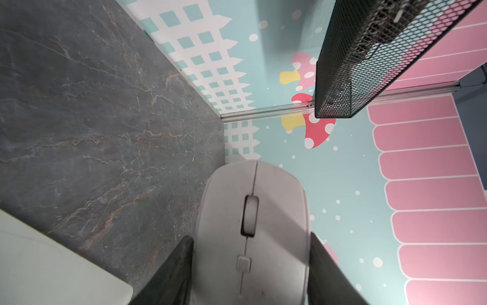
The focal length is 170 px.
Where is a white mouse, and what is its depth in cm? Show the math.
Pixel: (251, 255)
Edges: (196, 231), (309, 235)
Apparent size = √((309 - 196)² + (235 - 231)²) = 113 px
Real size ≈ 5.2 cm
Distance = focal length · real size / apparent size = 170 · 5.2 / 113 = 7.8 cm
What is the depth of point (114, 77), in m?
0.250
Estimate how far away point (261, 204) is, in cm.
7.9
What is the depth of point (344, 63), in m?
0.245
